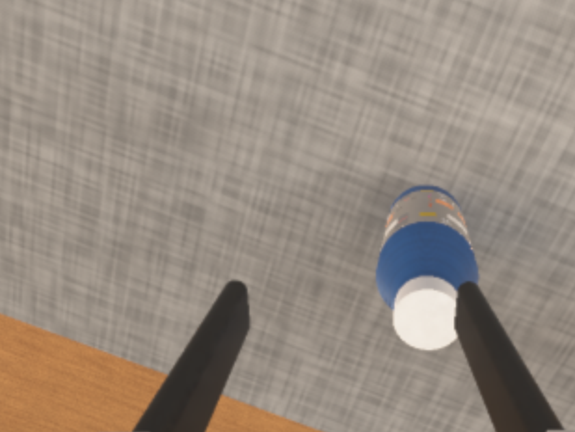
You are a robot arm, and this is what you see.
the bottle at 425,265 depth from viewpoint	0.193 metres
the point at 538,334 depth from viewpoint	0.302 metres
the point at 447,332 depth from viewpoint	0.176 metres
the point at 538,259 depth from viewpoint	0.286 metres
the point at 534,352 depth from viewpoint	0.307 metres
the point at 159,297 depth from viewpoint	0.391 metres
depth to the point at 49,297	0.424 metres
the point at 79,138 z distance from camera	0.365 metres
